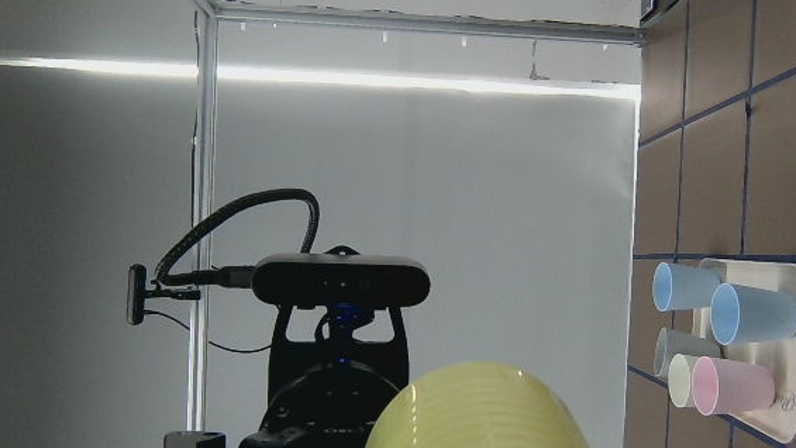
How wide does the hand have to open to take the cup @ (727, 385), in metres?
Approximately 0.066 metres.
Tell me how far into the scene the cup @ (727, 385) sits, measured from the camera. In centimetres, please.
Approximately 82.4 centimetres.
